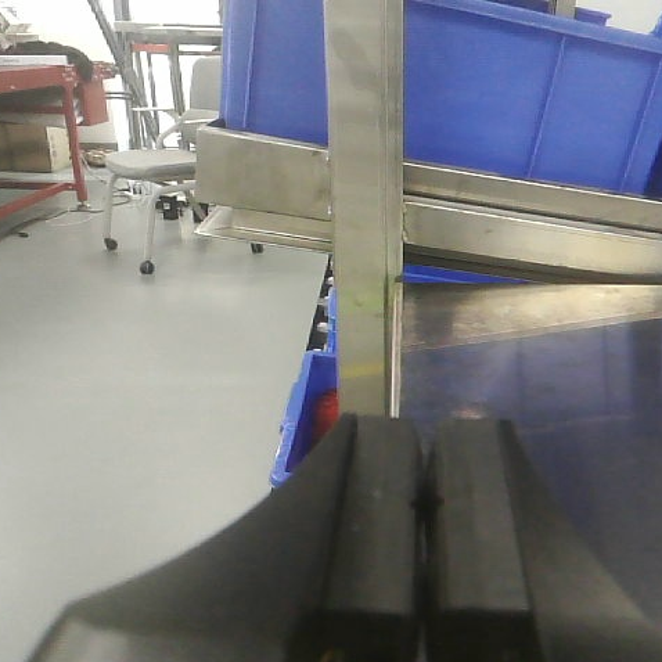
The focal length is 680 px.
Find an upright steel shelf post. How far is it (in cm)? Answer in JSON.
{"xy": [363, 209], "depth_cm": 61.4}
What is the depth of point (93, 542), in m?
1.43
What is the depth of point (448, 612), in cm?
7.2
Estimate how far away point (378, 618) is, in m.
0.07
